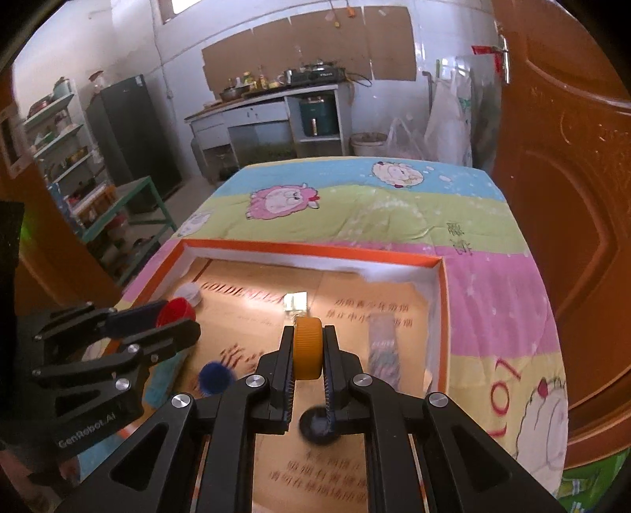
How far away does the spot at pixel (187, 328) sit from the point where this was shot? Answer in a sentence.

That's 132 millimetres.

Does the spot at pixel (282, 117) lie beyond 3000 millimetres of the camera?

no

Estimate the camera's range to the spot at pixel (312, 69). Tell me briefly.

Approximately 1097 millimetres.

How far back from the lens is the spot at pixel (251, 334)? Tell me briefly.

Approximately 201 millimetres.

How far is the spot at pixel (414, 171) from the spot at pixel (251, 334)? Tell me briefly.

Looks like 372 millimetres.

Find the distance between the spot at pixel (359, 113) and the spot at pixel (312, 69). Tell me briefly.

roughly 565 millimetres

